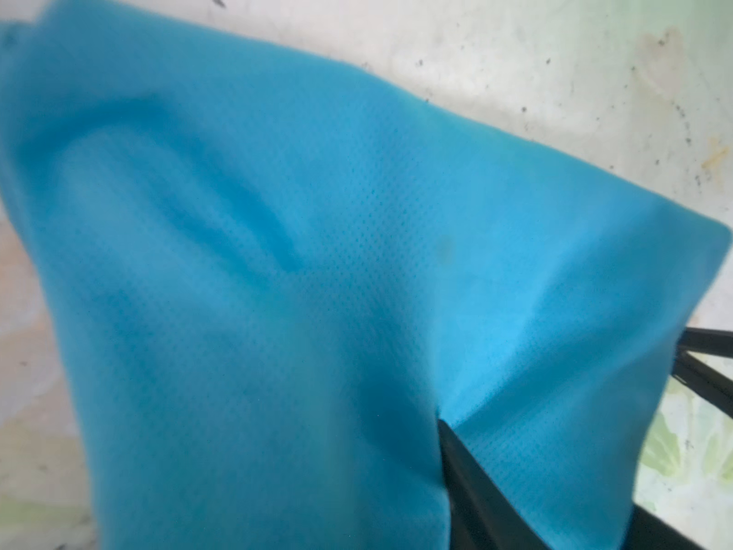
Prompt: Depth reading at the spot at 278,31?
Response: around 8.8 cm

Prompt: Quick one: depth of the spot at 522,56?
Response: around 12.6 cm

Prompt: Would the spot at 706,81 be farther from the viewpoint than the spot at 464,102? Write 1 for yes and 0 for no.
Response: 1

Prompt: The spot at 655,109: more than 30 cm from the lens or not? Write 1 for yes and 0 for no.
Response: 0

